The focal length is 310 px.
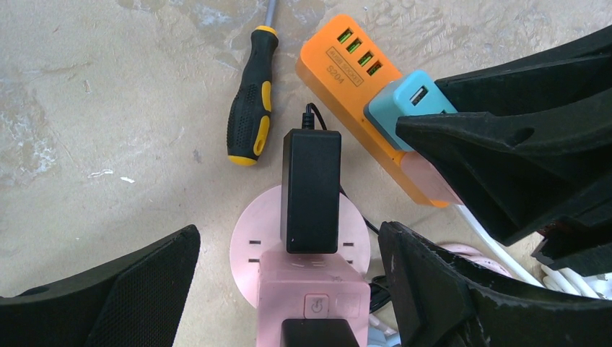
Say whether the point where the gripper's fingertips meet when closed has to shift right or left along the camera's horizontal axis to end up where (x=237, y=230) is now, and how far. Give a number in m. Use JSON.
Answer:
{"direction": "left", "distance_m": 0.042}

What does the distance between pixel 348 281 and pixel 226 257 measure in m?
0.113

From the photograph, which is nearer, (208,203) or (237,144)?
(237,144)

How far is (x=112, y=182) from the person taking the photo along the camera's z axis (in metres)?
0.226

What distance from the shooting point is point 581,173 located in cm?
9.1

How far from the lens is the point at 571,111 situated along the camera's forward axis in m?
0.090

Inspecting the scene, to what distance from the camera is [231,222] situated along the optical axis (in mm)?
239

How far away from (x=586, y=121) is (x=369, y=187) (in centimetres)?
17.7

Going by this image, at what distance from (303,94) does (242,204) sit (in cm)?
9.9

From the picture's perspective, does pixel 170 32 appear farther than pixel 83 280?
Yes

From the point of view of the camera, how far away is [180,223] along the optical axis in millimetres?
233

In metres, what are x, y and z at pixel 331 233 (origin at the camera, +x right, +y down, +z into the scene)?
(0.012, 0.033, 0.176)

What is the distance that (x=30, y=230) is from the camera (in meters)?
0.218

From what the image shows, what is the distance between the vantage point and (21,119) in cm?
21.7

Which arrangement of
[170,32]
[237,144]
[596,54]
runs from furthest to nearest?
[170,32] → [237,144] → [596,54]

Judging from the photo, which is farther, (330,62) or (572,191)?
(330,62)

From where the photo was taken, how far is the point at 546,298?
6.0cm

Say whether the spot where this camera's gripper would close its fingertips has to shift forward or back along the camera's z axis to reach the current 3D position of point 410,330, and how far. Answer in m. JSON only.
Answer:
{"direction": "back", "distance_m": 0.039}

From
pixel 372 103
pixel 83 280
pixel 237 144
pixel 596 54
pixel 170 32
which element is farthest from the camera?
pixel 170 32

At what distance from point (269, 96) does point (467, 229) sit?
20.0 cm

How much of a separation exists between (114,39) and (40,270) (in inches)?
6.90

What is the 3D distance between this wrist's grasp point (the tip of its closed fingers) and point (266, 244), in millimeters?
73

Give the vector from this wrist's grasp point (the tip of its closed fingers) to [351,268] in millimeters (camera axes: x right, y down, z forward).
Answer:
(32, 30, 36)

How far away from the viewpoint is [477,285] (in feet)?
0.242

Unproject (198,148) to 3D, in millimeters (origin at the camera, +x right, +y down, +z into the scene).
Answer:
(-85, -21, 235)

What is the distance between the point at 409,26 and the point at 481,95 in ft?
0.452

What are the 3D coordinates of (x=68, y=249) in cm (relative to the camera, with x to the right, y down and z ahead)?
(-17.6, 5.3, 22.2)
